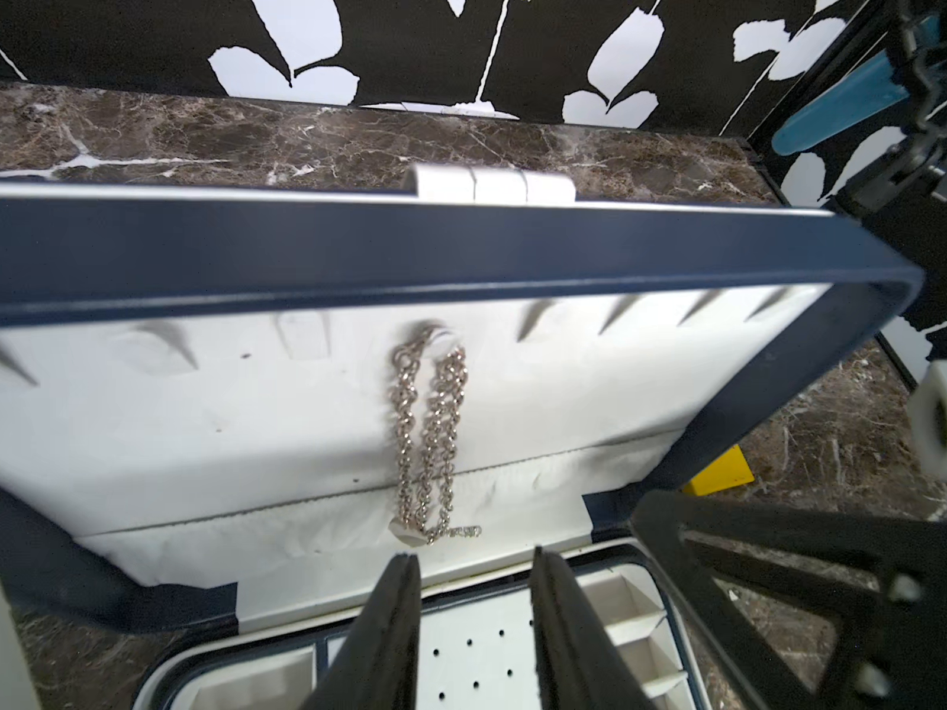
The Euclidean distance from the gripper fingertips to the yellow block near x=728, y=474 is 297 mm.
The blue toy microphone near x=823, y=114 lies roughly 424 mm from the fingertips.
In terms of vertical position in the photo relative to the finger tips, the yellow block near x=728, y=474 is further up.
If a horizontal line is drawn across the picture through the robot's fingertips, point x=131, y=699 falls below it.
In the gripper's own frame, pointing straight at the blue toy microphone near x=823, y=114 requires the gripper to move up.
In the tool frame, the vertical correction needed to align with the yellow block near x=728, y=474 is 139 mm down.
